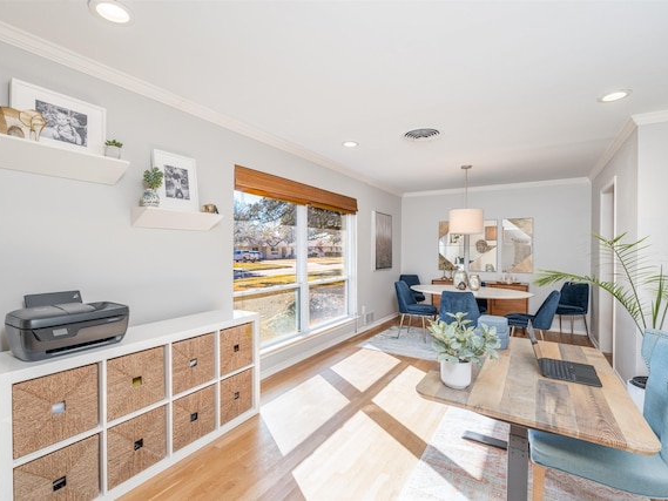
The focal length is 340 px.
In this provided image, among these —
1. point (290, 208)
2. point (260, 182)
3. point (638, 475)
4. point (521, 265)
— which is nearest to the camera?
point (638, 475)

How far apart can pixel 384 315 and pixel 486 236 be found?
2217 millimetres

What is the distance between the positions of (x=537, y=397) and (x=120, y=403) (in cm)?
204

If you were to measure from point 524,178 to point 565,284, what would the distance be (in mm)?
1677

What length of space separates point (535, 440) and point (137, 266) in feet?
8.12

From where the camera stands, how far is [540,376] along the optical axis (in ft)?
5.55

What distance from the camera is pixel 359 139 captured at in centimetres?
344

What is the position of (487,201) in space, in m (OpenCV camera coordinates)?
(2.66, -0.85, 5.94)

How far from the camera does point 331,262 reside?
4.77 meters

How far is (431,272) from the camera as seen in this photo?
6424mm

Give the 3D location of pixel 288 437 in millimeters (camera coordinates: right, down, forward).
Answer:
(-318, 1294, 2375)

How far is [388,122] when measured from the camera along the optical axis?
299cm

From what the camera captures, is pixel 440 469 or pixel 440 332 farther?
pixel 440 469

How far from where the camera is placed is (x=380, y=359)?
4.01 metres

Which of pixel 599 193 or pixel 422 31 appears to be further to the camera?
pixel 599 193

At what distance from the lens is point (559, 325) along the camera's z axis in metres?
5.34

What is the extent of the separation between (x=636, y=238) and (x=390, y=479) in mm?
2756

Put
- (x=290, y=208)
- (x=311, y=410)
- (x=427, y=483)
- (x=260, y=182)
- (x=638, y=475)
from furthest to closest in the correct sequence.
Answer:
(x=290, y=208) → (x=260, y=182) → (x=311, y=410) → (x=427, y=483) → (x=638, y=475)

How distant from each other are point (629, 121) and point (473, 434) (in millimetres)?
2855

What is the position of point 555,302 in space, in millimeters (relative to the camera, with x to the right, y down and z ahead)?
(2549, 594, 3955)

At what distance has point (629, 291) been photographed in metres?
3.03

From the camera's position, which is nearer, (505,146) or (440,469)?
(440,469)

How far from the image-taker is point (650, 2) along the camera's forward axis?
152 centimetres
